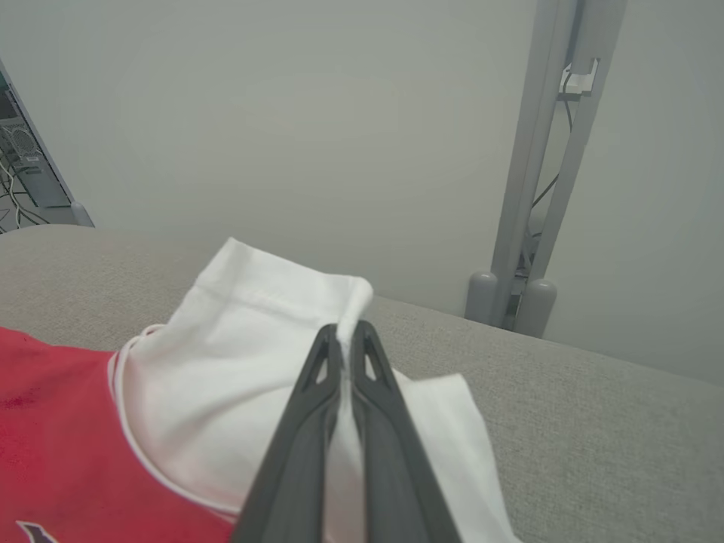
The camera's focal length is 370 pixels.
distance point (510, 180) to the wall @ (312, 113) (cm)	29
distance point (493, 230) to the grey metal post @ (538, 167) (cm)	9
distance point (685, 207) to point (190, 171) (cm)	75
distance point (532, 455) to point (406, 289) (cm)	42
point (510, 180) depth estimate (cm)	47
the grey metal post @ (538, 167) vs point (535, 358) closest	point (535, 358)
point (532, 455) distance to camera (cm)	20
